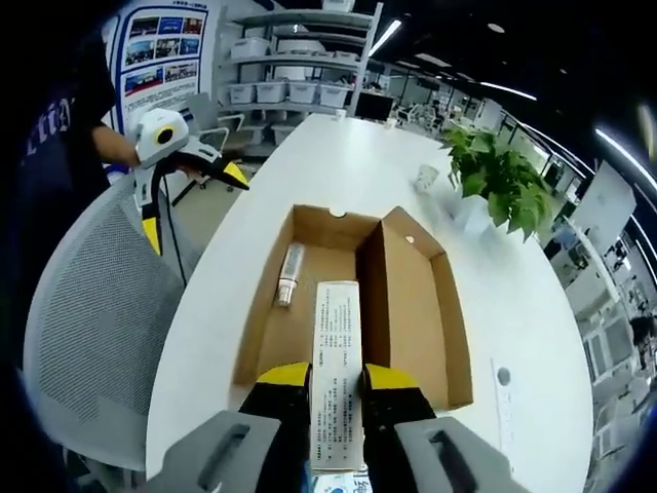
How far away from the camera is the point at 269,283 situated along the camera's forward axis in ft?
0.910

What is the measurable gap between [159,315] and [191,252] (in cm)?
13.4

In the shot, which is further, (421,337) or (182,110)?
(182,110)

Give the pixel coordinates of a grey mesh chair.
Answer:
[92,349]

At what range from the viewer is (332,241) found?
40.5 cm

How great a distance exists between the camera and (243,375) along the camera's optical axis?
195 mm

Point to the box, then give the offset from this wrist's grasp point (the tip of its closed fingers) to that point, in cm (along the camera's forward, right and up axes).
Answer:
(308, 298), offset (21.2, -5.9, 0.1)

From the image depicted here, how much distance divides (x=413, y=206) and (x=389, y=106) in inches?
92.61

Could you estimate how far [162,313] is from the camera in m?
0.270

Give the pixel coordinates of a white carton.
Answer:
(337, 370)

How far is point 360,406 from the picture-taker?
94mm

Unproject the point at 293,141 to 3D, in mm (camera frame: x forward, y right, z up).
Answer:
(795, -192, 519)

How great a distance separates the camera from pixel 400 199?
1.974 ft

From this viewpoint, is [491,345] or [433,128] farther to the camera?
[433,128]

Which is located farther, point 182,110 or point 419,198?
point 182,110

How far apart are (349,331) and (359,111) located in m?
2.786

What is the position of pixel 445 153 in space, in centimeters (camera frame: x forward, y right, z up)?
(119.0, 71.1, 74.2)

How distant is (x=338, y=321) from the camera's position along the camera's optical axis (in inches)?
4.79

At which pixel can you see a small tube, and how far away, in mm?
[288,275], 326 mm

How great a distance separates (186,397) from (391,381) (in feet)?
0.937

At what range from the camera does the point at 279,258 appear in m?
0.314
